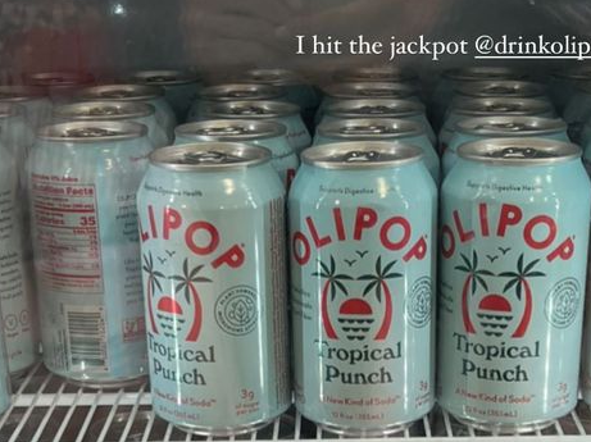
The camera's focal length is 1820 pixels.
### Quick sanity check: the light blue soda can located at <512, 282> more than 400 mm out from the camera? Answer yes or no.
yes

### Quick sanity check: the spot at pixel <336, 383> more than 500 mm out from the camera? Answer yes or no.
yes

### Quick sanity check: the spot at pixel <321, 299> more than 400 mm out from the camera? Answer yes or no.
yes

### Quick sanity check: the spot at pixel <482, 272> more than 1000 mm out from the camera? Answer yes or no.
no

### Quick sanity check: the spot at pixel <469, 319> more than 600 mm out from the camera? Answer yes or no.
yes

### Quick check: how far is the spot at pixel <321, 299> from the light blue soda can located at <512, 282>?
Best guess: 79 mm.

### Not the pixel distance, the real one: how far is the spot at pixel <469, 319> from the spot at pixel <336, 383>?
Just about 62 mm.

